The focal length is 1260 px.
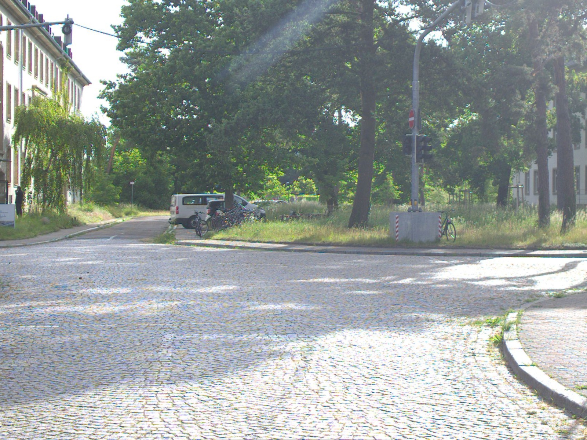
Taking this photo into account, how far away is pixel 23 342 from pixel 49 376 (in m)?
2.69

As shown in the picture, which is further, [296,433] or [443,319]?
[443,319]

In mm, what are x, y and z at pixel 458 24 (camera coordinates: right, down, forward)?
(5056, -5960, 38447)

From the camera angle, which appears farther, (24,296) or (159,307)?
(24,296)

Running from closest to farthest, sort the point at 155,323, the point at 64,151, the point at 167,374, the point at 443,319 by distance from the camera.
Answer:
the point at 167,374, the point at 155,323, the point at 443,319, the point at 64,151

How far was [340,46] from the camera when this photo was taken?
1853 inches

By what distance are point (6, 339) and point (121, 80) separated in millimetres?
45062

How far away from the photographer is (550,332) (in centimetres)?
1426

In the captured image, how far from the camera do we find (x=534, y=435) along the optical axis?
8.48 m

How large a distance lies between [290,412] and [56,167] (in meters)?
61.7

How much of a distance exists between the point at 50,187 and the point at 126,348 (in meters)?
56.4

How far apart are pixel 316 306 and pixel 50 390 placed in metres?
8.21

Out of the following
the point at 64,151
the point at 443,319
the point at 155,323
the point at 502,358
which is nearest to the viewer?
the point at 502,358

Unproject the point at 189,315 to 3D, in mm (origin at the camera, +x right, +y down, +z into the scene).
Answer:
(-1334, 1230, 16210)

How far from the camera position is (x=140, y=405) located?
9251 mm

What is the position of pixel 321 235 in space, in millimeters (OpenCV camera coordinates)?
(921, 514, 41360)

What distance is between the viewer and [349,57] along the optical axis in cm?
4309

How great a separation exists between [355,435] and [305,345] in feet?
16.1

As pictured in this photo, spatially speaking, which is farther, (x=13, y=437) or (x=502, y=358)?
(x=502, y=358)

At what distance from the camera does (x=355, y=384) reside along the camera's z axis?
10.6 meters

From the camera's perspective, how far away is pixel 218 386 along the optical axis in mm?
10138

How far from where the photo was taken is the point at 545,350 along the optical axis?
41.3 ft

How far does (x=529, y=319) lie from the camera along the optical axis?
15.8 metres
